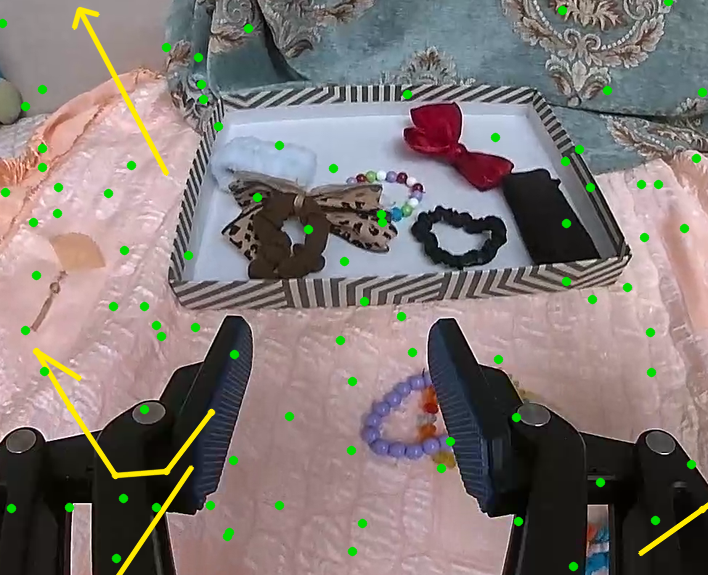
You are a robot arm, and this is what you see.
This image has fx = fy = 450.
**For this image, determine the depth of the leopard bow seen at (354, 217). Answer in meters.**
Approximately 0.331m.

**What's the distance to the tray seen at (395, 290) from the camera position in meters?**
Approximately 0.293m.

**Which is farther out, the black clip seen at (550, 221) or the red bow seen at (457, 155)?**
The red bow.

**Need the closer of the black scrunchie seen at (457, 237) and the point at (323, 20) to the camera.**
The black scrunchie seen at (457, 237).

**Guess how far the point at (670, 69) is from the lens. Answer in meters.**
Approximately 0.380m.

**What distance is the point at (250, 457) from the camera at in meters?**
Approximately 0.235m.

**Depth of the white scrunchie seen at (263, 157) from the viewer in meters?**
Approximately 0.349m.

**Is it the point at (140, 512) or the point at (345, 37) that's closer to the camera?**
The point at (140, 512).

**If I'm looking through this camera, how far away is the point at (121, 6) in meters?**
Approximately 0.452m.

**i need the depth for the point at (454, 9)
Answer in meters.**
Approximately 0.395m.

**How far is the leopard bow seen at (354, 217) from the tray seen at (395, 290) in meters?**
Approximately 0.071m.

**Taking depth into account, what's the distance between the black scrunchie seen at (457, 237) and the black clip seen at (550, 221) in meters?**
Approximately 0.075m.

